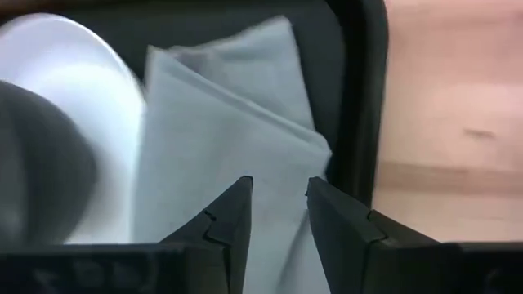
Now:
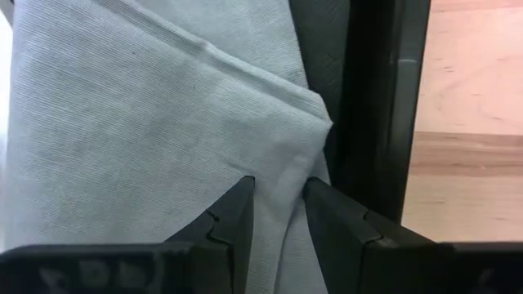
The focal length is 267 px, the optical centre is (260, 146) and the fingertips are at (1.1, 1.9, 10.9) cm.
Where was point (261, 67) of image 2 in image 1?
[285, 117]
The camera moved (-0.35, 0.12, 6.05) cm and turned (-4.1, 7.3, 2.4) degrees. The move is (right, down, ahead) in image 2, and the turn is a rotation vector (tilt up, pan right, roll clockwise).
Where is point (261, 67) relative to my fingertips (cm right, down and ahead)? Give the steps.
Same point in image 1: (285, 117)
Lens distortion: small
Corrected for the turn = (285, 117) rotated by (4.1, -7.3, -2.4) degrees = (249, 97)
Parallax in y = 97 − 67 = 30 px
Pixels from centre = 97 − 146 = -49 px
Depth = (focal length × move down − pixels from centre × move ahead) ÷ parallax = (267 × 0.12 − (-49) × 6.05) ÷ 30 = (32.04 − (-296.45)) ÷ 30 = 328.49 ÷ 30 = 10.9 cm
Right of the camera = (x − centre x) × depth ÷ focal length = (261 − 260) × 10.9 ÷ 267 = 0.0 cm
Down from the camera = (y − centre y) × depth ÷ focal length = (67 − 146) × 10.9 ÷ 267 = -3.2 cm
From the fingertips = (right, down, depth) − fingertips = (0.0, -3.2, 10.9) − (1.1, 1.9, 10.9) = (-1.1, -5.1, 0.0) cm
Is that point where the fingertips would close? no
